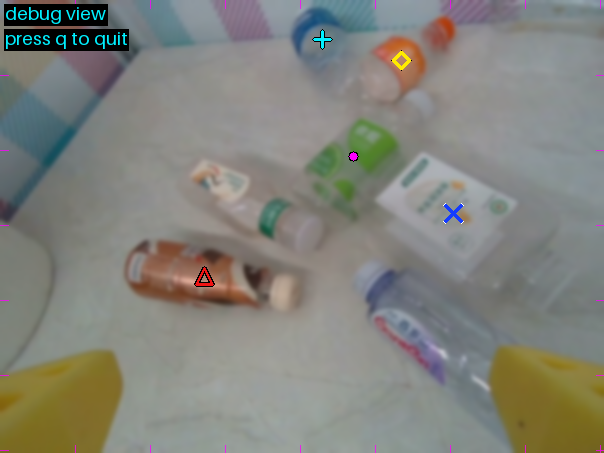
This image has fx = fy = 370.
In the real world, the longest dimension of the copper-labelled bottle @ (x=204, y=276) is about 16.8 cm.
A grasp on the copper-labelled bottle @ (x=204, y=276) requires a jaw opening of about 5.1 cm.
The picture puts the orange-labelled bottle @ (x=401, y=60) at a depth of 38.3 cm.
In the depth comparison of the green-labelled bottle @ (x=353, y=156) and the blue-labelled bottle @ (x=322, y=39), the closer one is the green-labelled bottle.
